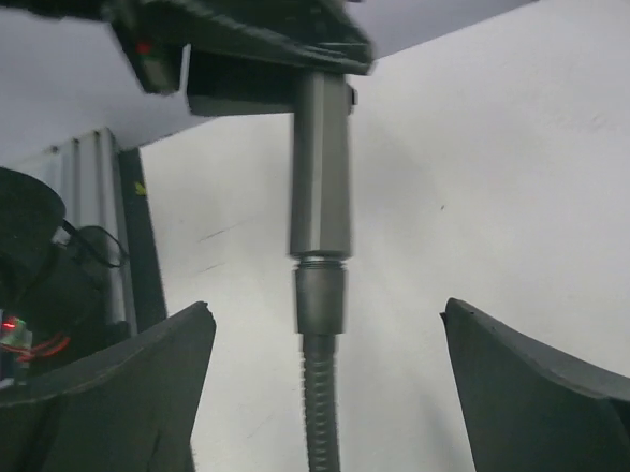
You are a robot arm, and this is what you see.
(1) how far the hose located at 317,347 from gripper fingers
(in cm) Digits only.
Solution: 2.5
